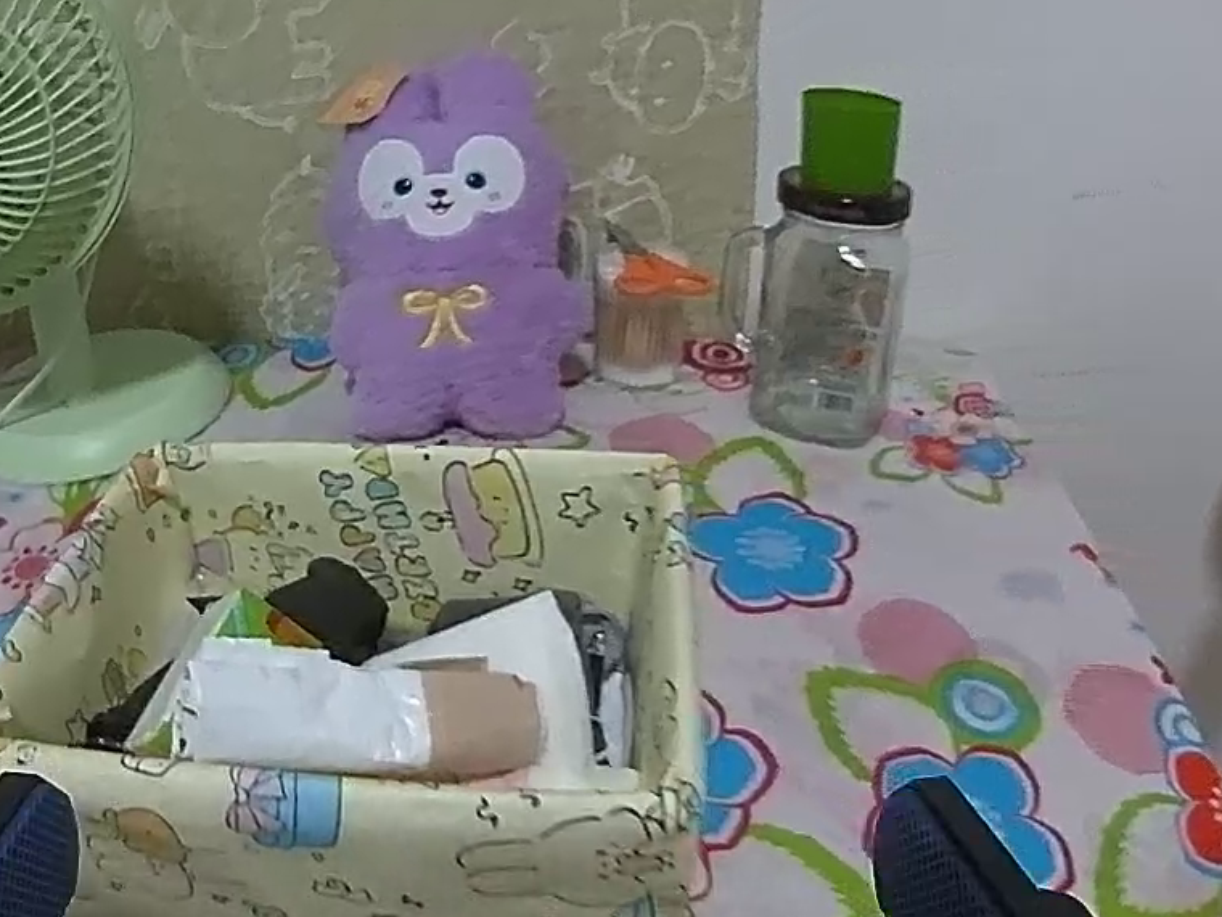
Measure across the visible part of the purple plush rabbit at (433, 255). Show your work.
True span ≈ 12.1 cm
Edge pixels: (340, 271), (557, 235)
Span in pixels = sqrt((557 - 340)^2 + (271 - 235)^2) = 220 px
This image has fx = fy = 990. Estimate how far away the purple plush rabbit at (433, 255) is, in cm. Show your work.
Depth = focal length * true span / span in pixels = 990 * 12.1 / 220 = 54.5 cm
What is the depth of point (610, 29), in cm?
54.0
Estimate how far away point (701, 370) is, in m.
0.60
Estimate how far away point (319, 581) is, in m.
0.33
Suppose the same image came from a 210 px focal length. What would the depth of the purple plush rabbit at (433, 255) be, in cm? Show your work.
Depth = focal length * true span / span in pixels = 210 * 12.1 / 220 = 11.6 cm
